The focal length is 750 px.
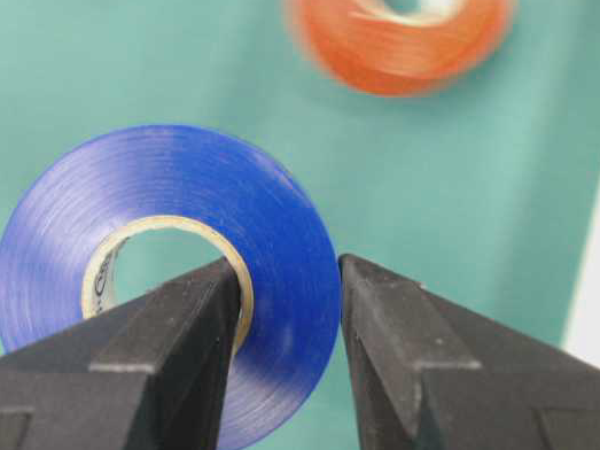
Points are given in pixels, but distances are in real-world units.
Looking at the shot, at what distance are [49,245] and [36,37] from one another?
0.13 metres

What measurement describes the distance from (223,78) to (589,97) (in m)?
0.14

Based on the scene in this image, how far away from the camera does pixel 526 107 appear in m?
0.28

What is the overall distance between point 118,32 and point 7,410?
0.662 ft

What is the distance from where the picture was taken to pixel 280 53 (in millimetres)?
268

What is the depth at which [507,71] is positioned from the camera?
0.930ft

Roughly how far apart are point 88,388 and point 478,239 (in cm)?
20.3

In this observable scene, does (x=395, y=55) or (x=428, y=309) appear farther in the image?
(x=395, y=55)

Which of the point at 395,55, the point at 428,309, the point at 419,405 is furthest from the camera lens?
the point at 395,55

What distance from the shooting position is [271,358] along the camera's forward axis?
0.497ft

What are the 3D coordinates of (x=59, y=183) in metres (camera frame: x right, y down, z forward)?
(-0.049, -0.008, 0.150)

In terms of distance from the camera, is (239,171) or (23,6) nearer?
(239,171)

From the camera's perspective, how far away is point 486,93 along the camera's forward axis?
28.0 centimetres

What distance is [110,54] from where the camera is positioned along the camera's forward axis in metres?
0.26

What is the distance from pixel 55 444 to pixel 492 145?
22.7 cm

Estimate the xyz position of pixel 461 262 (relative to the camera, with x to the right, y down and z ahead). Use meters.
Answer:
(0.057, 0.013, 0.263)

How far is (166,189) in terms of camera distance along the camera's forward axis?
0.487 ft

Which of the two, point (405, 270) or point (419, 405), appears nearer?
point (419, 405)

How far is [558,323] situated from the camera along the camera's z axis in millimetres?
264

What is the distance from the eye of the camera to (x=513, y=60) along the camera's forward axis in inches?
11.22

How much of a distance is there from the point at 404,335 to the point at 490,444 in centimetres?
2.6

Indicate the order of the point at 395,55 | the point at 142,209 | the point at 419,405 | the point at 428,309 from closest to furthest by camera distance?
the point at 419,405, the point at 428,309, the point at 142,209, the point at 395,55

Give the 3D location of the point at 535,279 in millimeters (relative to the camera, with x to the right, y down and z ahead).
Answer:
(84, 19, 266)
